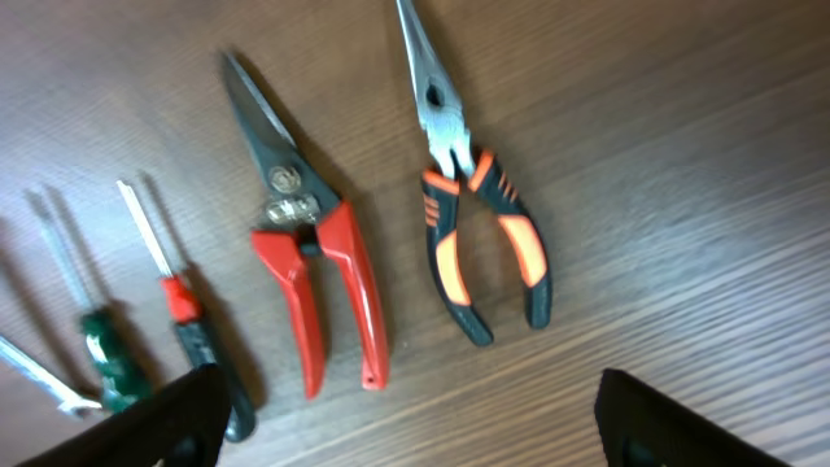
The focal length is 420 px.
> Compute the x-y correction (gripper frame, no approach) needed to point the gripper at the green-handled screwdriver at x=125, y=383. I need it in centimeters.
Move the gripper 15.2 centimeters to the left and 9.4 centimeters down.
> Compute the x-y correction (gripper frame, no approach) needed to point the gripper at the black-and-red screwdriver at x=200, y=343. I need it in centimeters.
The in-plane displacement from the gripper axis to the black-and-red screwdriver at x=200, y=343 amounts to 10.7 centimeters to the left and 6.8 centimeters down.
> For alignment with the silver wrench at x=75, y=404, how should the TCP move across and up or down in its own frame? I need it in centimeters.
The sideways and vertical offset from the gripper's axis to the silver wrench at x=75, y=404 is 18.9 centimeters to the left and 11.4 centimeters down.
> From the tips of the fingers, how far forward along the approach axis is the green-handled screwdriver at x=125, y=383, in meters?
The green-handled screwdriver at x=125, y=383 is 0.095 meters ahead.
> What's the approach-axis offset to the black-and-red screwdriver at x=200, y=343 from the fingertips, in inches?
Roughly 3.8 inches.
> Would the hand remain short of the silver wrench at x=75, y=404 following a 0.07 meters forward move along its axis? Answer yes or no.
Yes.
